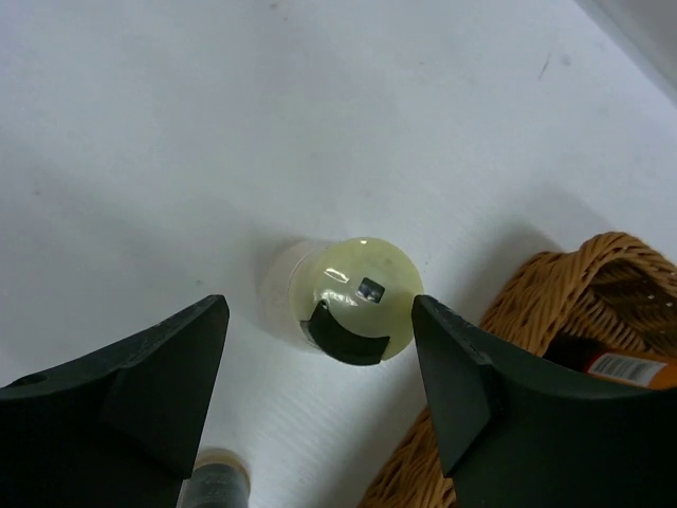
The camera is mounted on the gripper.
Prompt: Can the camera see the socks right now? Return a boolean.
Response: false

Prompt: Tell me how far into the scene the pale-green-capped bottle sits, measured from the camera. Roughly is fine.
Response: 15 centimeters

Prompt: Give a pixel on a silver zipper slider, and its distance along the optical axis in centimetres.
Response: not visible

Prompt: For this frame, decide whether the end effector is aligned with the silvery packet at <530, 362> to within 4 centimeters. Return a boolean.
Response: no silvery packet in this image

